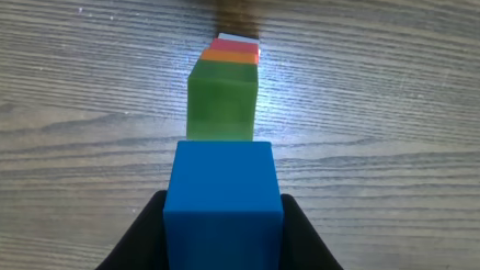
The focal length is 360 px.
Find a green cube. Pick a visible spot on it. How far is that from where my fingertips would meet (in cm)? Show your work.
Where the fingertips would meet: pixel (223, 214), depth ≈ 9.9 cm
Green cube: pixel (221, 83), depth ≈ 13.2 cm
Forward = object depth - fingertip depth = 13.2 - 9.9 = 3.3 cm
Right of the fingertips ≈ 0.0 cm
Down from the fingertips ≈ -3.8 cm
Total distance = √(forward² + right² + down²) = √(3.3² + 0.0² + (-3.8)²) = 5.0 cm
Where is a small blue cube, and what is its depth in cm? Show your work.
Position in the image: (221, 213)
Opposite edges: (163, 213), (282, 213)
Apparent size = 282 - 163 = 119 px
Physical size ≈ 2.5 cm
Depth = focal length × physical size / apparent size = 360 × 2.5 / 119 = 7.6 cm
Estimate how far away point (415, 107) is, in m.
0.24
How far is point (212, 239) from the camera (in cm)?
7.8
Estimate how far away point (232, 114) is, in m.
0.14
